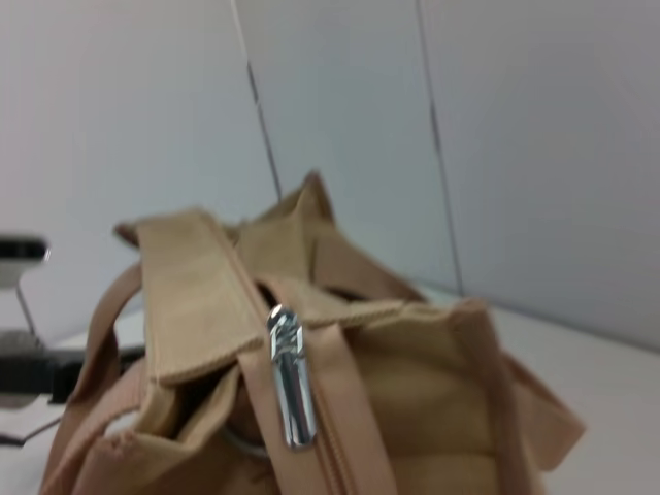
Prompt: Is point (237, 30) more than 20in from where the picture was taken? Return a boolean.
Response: True

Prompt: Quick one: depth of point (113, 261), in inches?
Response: 34.3in.

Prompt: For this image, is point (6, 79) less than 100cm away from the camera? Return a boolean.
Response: True

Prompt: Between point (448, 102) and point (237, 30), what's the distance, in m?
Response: 0.401m.

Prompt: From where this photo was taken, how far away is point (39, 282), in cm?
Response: 82.3cm.

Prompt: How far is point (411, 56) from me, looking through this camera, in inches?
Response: 26.5in.

